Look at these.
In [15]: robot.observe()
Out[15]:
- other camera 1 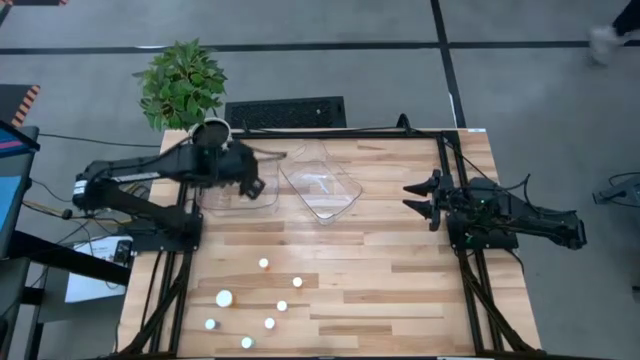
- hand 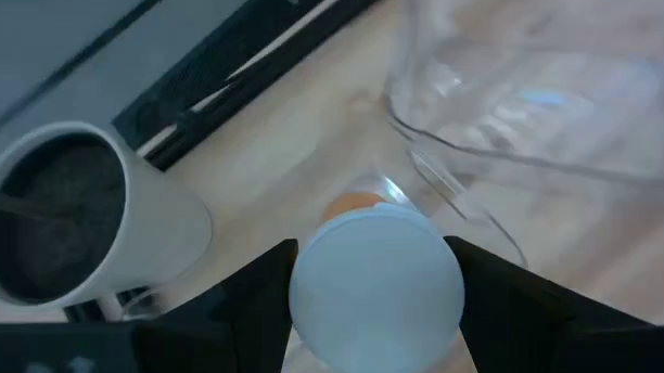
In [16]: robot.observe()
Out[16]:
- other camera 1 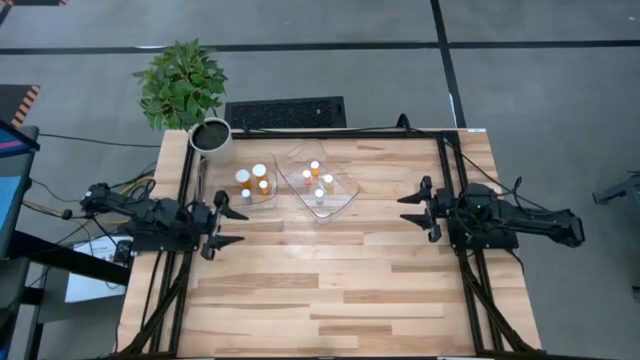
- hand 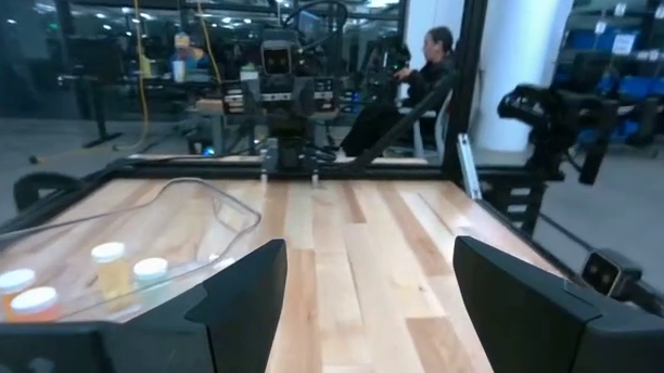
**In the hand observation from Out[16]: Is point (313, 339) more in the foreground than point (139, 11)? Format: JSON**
{"estimate": true}

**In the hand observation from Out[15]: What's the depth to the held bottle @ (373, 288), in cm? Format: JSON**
{"estimate_cm": 8.3}

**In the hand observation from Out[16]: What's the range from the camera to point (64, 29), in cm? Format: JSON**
{"estimate_cm": 343.7}

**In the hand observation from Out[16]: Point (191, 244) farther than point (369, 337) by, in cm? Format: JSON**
{"estimate_cm": 15.0}

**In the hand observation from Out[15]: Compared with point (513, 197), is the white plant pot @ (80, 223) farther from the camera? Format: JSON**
{"estimate": false}

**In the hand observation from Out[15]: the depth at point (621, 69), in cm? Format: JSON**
{"estimate_cm": 33.0}

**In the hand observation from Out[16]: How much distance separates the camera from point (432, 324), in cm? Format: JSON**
{"estimate_cm": 35.3}

